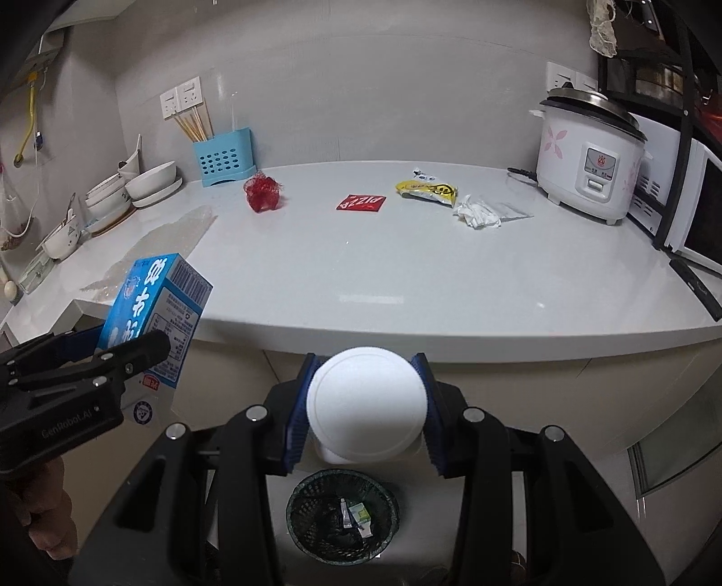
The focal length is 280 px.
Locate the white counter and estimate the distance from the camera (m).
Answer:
(406, 280), 0.268 m

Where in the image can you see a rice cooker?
(591, 158)

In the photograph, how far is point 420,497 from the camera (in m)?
0.733

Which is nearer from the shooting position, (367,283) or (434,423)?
(434,423)

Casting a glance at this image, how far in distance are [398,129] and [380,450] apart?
2.195 feet

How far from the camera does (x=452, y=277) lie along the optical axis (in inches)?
10.58

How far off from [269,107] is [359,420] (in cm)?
73.8

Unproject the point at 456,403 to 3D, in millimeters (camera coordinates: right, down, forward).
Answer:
(28, 35, 82)

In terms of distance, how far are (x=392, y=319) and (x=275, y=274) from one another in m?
0.138

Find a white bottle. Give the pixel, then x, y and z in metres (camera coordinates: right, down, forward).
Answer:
[367, 401], at (0.000, 0.031, 0.076)

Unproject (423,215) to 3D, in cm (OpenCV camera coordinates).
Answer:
(7.7, -11.1, 37.7)

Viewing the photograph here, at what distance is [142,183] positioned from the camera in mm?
529

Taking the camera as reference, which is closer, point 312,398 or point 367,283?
point 312,398

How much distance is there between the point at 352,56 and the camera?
18.08 inches

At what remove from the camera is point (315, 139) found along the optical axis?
23.94 inches

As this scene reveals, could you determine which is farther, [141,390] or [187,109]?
[187,109]

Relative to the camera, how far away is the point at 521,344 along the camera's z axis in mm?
212

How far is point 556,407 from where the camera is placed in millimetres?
315

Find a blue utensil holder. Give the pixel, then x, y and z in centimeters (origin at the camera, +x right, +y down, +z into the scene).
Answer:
[221,158], at (-37.1, -34.3, 57.1)

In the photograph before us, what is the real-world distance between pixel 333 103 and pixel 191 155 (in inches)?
18.31

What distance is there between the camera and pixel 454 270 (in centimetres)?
27.7
